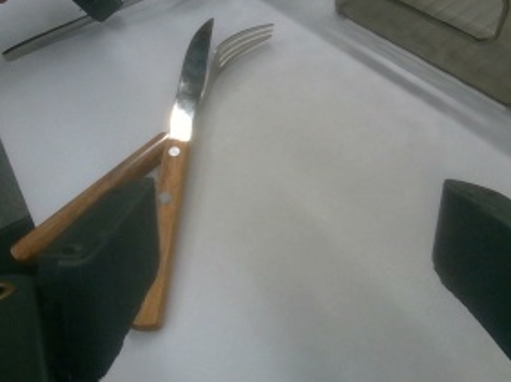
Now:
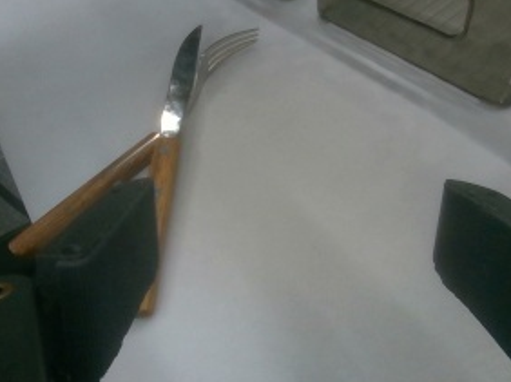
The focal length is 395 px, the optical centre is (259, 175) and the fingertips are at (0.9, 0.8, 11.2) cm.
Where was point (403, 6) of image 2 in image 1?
[425, 4]
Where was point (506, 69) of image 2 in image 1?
out of view
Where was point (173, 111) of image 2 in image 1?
[183, 110]
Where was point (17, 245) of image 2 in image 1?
[19, 250]
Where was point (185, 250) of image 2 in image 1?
[194, 258]
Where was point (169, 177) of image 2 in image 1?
[178, 181]
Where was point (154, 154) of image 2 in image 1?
[163, 157]
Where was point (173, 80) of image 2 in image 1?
[183, 77]
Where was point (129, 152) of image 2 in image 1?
[136, 154]
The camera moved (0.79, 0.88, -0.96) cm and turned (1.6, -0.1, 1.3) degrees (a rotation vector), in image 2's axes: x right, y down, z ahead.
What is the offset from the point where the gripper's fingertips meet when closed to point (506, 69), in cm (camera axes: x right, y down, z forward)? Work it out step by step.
In image 1: out of view, so can't triangulate
Estimated depth ~ 19.8 cm
Right of the camera = (x - centre x) * depth / focal length = (506 - 259) * 19.8 / 395 = 12.4 cm
Down from the camera = (y - centre y) * depth / focal length = (69 - 175) * 19.8 / 395 = -5.3 cm
From the fingertips = (right, down, depth) - fingertips = (12.4, -5.3, 19.8) - (0.9, 0.8, 11.2) = (11.5, -6.1, 8.6) cm
Would the fingertips close on that exact spot? no
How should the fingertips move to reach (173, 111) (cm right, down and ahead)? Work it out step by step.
In image 1: (183, 110)
Lens distortion: small
Without the rotation = (183, 110) rotated by (-1.6, 0.1, -1.3) degrees = (183, 123)
Disparity in y = 123 - 111 = 12 px
Pixels from centre = 123 - 175 = -52 px
Depth = (focal length * move down - pixels from centre * move ahead) / disparity = (395 * 0.88 - (-52) * (-0.96)) / 12 = (347.6 - 49.92) / 12 = 297.68 / 12 = 24.8 cm
Right of the camera = (x - centre x) * depth / focal length = (173 - 259) * 24.8 / 395 = -5.4 cm
Down from the camera = (y - centre y) * depth / focal length = (111 - 175) * 24.8 / 395 = -4.0 cm
From the fingertips = (right, down, depth) - fingertips = (-5.4, -4.0, 24.8) - (0.9, 0.8, 11.2) = (-6.3, -4.8, 13.6) cm
Would the fingertips close on that exact spot? no
